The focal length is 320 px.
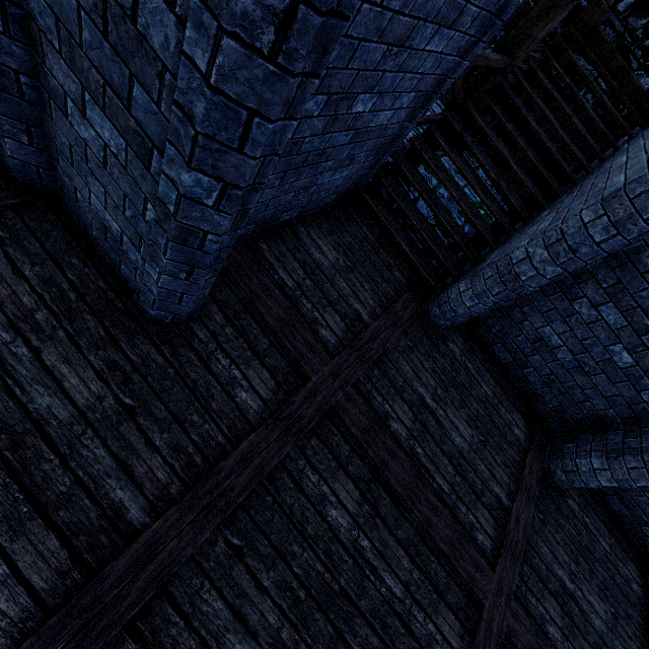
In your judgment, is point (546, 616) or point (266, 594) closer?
point (266, 594)

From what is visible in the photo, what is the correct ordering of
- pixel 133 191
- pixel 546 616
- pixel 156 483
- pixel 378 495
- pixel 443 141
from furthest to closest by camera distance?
1. pixel 443 141
2. pixel 546 616
3. pixel 378 495
4. pixel 156 483
5. pixel 133 191

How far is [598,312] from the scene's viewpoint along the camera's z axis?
4.19m

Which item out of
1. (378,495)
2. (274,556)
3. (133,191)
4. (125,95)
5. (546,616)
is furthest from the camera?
(546,616)

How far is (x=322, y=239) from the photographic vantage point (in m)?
4.34

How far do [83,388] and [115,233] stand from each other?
1.16 metres

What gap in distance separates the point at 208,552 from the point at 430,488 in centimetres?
242

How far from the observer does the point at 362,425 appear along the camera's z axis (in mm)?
3479

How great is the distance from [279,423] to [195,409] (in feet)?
2.48

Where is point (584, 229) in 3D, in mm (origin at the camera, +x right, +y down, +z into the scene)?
(2605, -950, 3250)

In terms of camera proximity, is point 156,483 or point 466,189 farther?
point 466,189

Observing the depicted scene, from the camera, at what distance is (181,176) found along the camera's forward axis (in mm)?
1521

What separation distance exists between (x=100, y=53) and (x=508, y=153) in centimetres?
572

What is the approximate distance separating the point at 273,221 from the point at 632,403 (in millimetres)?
5361

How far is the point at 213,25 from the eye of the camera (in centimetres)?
103

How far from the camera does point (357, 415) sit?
3502 millimetres

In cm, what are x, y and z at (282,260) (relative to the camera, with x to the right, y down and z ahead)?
(-50, -76, 384)

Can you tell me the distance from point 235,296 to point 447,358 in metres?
3.16

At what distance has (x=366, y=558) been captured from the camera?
298cm

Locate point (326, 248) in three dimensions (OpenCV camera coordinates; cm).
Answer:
(2, -100, 430)

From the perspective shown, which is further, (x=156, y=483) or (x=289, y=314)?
(x=289, y=314)

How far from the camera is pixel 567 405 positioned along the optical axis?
501cm

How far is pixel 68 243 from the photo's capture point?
2.70 metres
